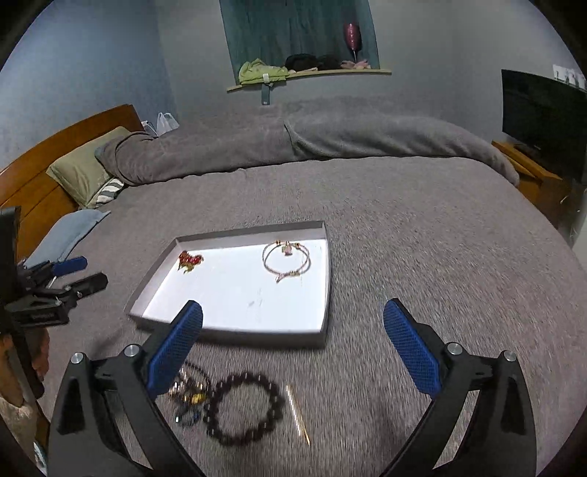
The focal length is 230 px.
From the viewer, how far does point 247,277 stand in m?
0.33

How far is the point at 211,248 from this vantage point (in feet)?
1.32

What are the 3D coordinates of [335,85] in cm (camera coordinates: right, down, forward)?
(43.0, -147.9, 175.7)

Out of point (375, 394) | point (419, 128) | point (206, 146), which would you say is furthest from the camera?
point (206, 146)

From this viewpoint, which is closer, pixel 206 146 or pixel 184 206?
pixel 184 206

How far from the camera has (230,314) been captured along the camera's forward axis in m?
0.28

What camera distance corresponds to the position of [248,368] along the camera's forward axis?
8.32 inches

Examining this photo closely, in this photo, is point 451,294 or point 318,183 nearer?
point 451,294

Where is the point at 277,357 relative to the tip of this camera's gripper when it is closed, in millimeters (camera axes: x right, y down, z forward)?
(-15, 88, 88)

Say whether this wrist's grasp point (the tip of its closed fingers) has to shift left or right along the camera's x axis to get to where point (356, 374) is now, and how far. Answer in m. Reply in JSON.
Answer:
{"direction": "right", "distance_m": 0.062}

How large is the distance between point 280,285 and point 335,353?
125 mm

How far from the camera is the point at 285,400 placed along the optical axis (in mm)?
177

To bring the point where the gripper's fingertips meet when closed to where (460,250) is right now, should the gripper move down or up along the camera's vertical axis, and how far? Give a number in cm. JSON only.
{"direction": "up", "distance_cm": 2.2}

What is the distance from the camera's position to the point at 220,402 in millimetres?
181

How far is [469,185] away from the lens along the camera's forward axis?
41.2 centimetres

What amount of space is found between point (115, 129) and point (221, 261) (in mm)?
1576

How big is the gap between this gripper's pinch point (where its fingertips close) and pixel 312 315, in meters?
0.14

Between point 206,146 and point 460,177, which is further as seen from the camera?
point 206,146

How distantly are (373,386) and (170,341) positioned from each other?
18.5cm

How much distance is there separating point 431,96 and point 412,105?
25.3 centimetres

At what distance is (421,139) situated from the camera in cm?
56.3

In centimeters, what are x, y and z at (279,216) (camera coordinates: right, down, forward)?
(-2.3, -4.8, 44.7)

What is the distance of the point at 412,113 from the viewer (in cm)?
81.2

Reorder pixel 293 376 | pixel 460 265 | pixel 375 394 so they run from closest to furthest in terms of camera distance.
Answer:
pixel 375 394 < pixel 293 376 < pixel 460 265

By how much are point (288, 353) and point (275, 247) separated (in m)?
0.19

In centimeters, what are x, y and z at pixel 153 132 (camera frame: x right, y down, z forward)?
(-124.3, -98.0, 159.2)

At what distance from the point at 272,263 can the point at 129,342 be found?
0.27m
